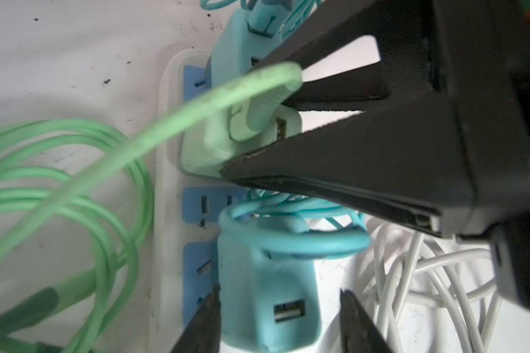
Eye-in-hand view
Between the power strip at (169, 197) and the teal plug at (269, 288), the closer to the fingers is the teal plug.
